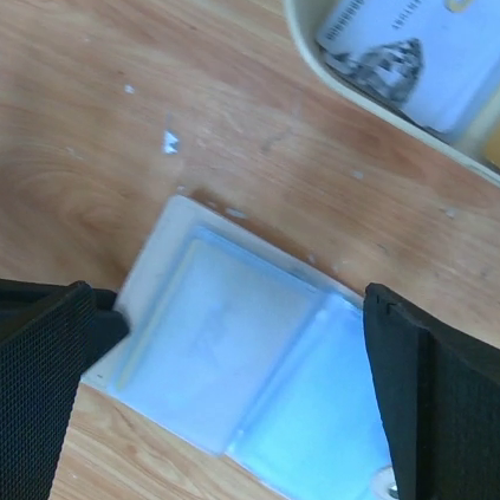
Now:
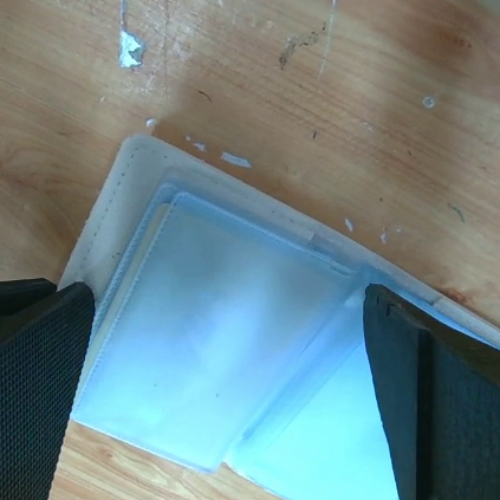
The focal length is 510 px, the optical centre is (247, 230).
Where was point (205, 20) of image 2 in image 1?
[217, 125]
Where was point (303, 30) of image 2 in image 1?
[276, 131]
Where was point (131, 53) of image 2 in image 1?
[171, 145]
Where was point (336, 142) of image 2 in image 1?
[300, 201]
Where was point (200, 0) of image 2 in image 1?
[214, 114]
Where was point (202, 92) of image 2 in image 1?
[215, 169]
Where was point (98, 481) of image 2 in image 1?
[124, 477]
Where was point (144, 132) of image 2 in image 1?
[179, 194]
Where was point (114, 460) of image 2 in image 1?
[138, 456]
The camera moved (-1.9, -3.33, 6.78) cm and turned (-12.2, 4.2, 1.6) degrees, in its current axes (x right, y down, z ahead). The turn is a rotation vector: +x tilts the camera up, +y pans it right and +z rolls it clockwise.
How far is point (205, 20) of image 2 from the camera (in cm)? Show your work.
In image 1: (217, 125)
Lens distortion: small
Corrected for the turn = (217, 125) rotated by (12.2, -4.2, -1.6) degrees = (171, 5)
Disparity in x = 171 - 205 = -34 px
Pixels from centre = 171 - 247 = -76 px
Depth = (focal length * move right - pixels from centre * move ahead) / disparity = (510 * (-1.9) - (-76) * 6.78) / (-34) = (-969 - (-515.28)) / (-34) = -453.72 / (-34) = 13.3 cm
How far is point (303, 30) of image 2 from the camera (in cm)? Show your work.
In image 1: (276, 131)
Lens distortion: small
Corrected for the turn = (276, 131) rotated by (12.2, -4.2, -1.6) degrees = (235, 11)
Disparity in x = 235 - 303 = -68 px
Pixels from centre = 235 - 247 = -12 px
Depth = (focal length * move right - pixels from centre * move ahead) / disparity = (510 * (-1.9) - (-12) * 6.78) / (-68) = (-969 - (-81.36)) / (-68) = -887.64 / (-68) = 13.1 cm
